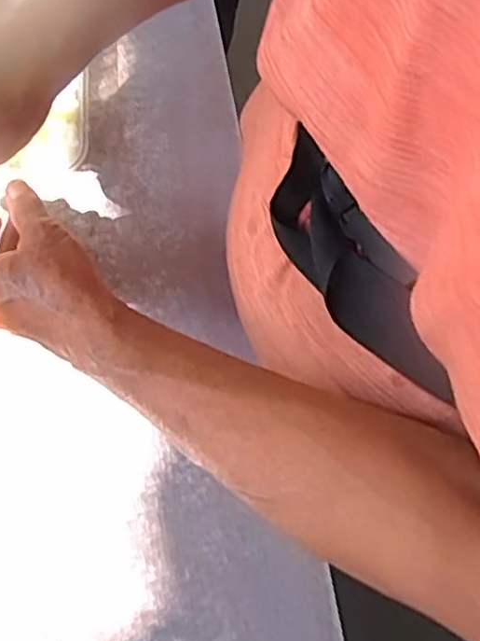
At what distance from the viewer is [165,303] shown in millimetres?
477

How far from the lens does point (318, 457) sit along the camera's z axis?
0.962ft

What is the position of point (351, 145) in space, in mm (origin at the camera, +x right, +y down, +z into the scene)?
(43, -69, 256)

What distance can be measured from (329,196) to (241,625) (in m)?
0.274

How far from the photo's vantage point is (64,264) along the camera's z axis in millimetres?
357

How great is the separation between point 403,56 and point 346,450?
157mm

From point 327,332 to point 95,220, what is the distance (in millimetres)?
218

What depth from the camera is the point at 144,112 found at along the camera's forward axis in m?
0.498

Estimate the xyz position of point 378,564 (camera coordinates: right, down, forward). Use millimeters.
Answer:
(48, 83, 279)

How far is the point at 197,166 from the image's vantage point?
49.7cm

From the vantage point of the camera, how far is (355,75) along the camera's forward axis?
0.241 metres

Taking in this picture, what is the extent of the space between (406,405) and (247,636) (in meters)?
0.201

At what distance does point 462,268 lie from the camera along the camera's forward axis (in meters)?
0.223

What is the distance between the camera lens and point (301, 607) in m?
0.461

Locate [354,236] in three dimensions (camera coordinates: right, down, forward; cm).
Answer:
(5.2, -4.1, 31.2)

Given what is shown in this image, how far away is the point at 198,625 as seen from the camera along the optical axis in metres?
0.450

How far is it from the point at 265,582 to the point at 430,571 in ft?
0.692

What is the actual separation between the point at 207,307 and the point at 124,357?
156 millimetres
